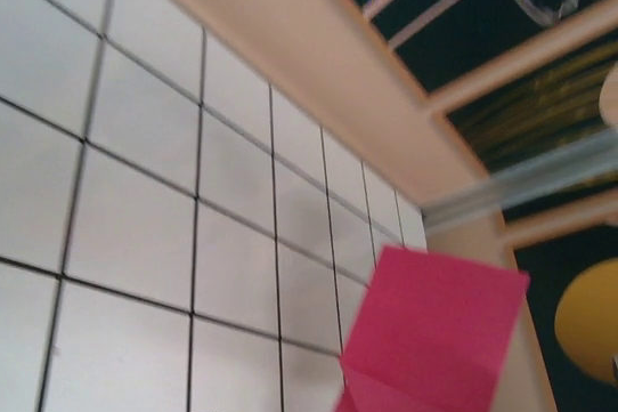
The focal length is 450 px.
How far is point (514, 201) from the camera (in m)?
0.752
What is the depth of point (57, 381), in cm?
24.6
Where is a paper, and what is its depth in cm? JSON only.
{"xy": [424, 353], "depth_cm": 28.8}
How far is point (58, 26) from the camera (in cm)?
31.5
